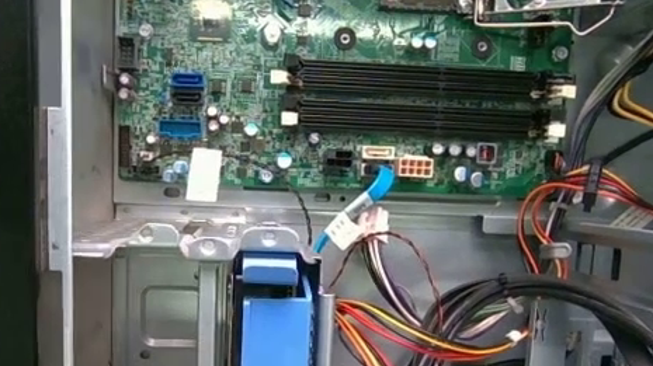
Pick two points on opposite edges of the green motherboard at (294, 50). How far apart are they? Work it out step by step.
Physical span ≈ 24.3 cm
Opposite edges: (117, 50), (569, 50)
Span in pixels = 569 - 117 = 452 px
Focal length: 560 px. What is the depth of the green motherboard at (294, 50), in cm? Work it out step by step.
Depth = focal length * physical span / span in pixels = 560 * 24.3 / 452 = 30.1 cm
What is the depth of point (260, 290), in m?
0.170
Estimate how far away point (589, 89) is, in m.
0.314
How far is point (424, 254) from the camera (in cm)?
32.5
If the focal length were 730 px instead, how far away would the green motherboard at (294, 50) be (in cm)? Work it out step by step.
Depth = focal length * physical span / span in pixels = 730 * 24.3 / 452 = 39.2 cm
